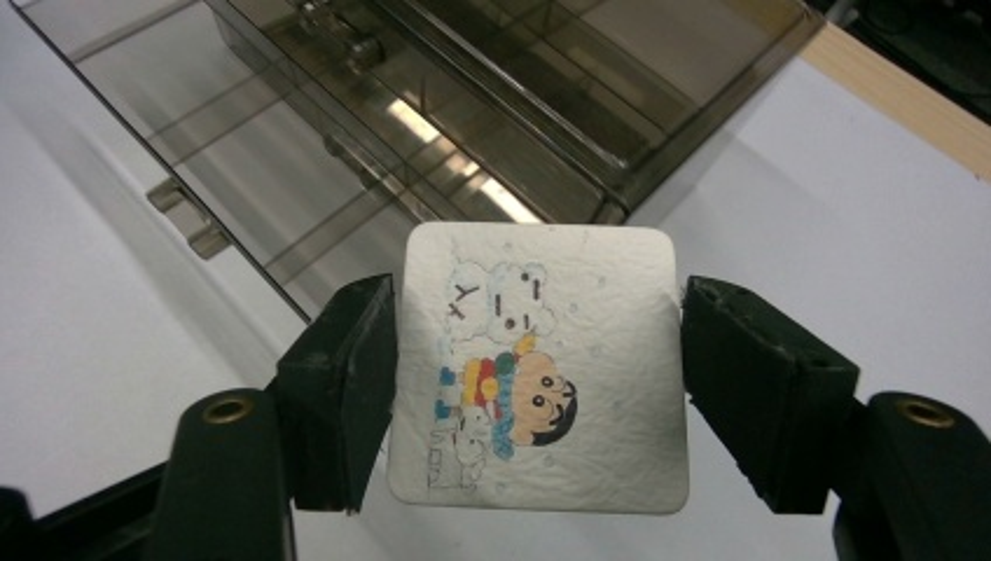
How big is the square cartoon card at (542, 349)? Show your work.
Real span ~ 4.8 cm
Opposite edges: (537, 509), (547, 228)
Span in pixels = sqrt((547 - 537)**2 + (509 - 228)**2) = 281 px
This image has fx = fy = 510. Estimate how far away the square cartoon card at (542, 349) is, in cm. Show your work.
Distance = focal length * real span / span in pixels = 510 * 4.8 / 281 = 8.7 cm
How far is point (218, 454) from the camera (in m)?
0.056
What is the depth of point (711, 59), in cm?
17.3
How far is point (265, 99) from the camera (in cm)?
26.3
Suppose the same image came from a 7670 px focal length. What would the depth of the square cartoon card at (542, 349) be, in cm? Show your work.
Distance = focal length * real span / span in pixels = 7670 * 4.8 / 281 = 131.0 cm
